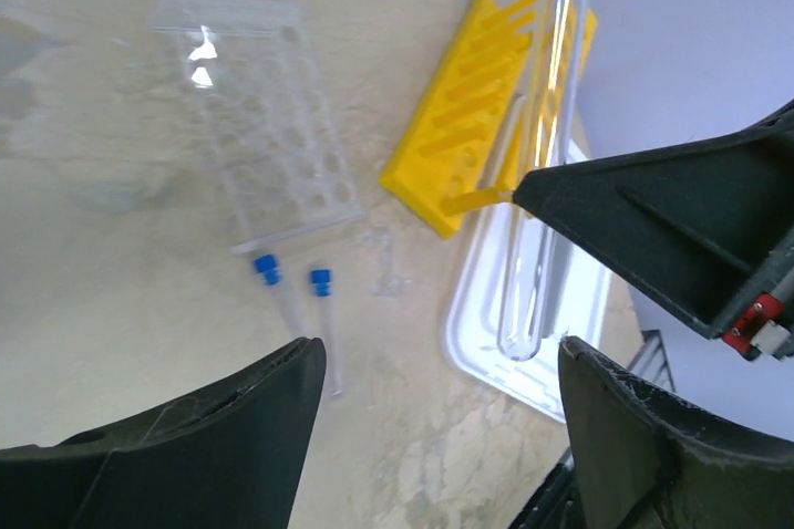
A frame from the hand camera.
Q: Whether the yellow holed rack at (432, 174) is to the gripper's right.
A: No.
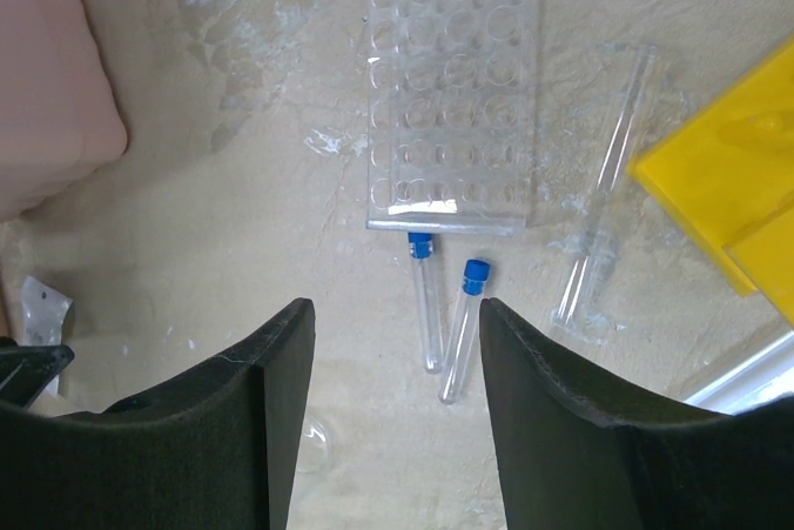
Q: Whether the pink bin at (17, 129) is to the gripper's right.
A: No.
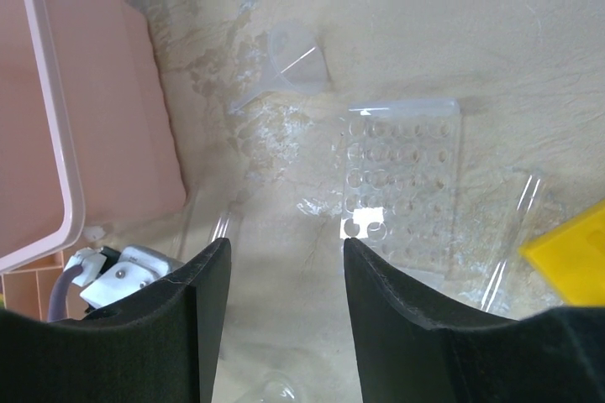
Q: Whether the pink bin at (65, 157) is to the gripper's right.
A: No.
